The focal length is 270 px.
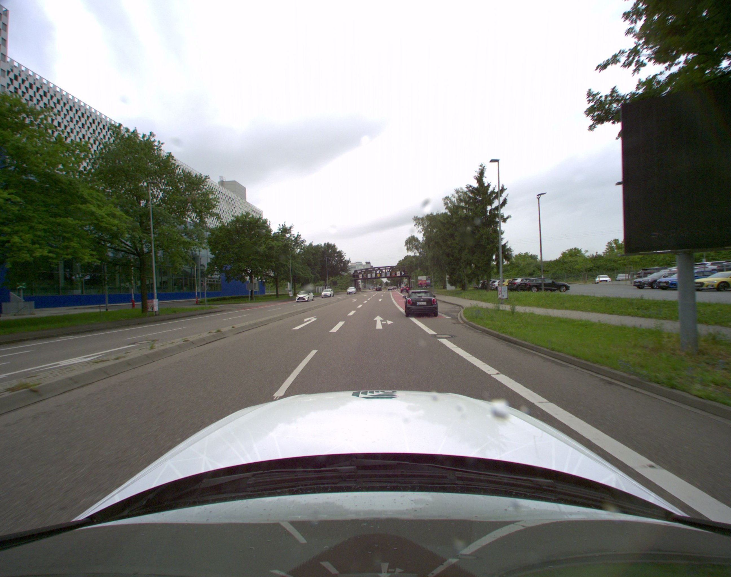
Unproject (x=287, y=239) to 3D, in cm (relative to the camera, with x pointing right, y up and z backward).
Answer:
(-1617, 901, -5309)

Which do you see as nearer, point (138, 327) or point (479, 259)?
point (138, 327)

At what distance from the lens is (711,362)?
4.49 meters

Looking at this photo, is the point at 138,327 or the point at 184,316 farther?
the point at 184,316

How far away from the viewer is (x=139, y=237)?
20326 millimetres

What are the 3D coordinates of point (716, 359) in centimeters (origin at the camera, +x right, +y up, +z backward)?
(577, -120, -456)

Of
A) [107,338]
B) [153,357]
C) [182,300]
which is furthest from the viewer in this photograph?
[182,300]

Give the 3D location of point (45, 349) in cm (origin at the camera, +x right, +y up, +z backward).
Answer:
(-1048, -199, -881)

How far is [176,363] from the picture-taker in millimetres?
5769

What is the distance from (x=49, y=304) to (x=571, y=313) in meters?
54.3

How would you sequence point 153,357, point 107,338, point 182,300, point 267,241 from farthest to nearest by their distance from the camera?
point 182,300
point 267,241
point 107,338
point 153,357

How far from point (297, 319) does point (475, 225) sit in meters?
21.7

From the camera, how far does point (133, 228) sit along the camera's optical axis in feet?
67.1

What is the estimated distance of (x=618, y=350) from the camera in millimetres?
5107

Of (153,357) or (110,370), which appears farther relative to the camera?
(153,357)

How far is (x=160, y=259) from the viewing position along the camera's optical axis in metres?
22.3

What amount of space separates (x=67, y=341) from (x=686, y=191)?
61.2 ft

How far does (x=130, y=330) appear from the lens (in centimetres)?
1342

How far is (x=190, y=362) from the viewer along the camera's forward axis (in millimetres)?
5828

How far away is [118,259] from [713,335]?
1344 inches

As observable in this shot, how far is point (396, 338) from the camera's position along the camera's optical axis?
8179 mm

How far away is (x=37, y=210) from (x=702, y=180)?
25.8 meters

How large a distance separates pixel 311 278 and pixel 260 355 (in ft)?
203
